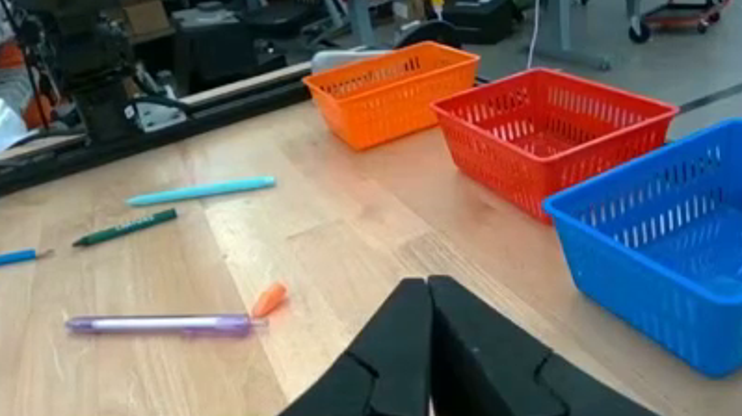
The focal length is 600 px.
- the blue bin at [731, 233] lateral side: Right.
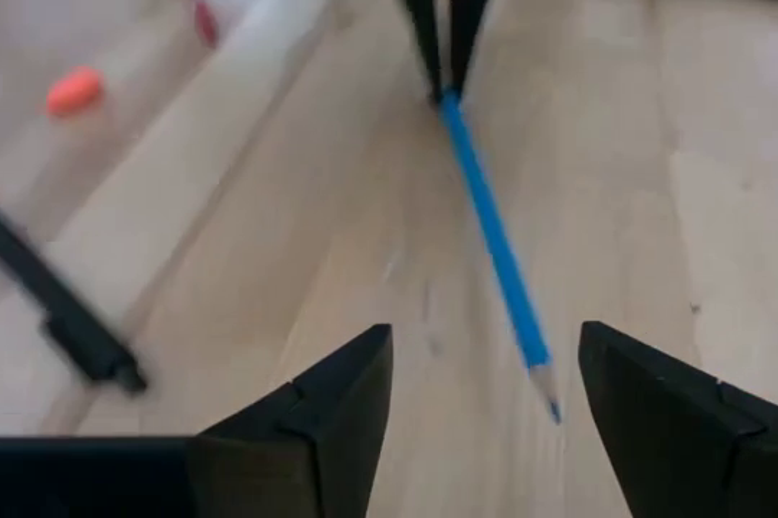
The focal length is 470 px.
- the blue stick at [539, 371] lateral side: Right.
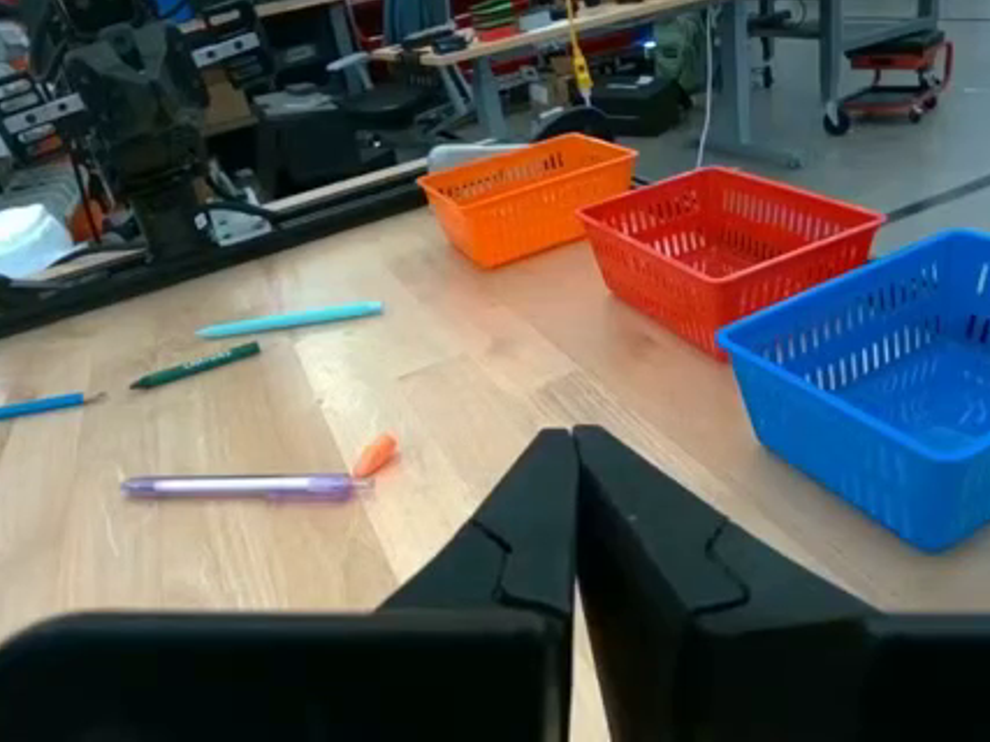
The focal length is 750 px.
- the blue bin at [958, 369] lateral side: Right.
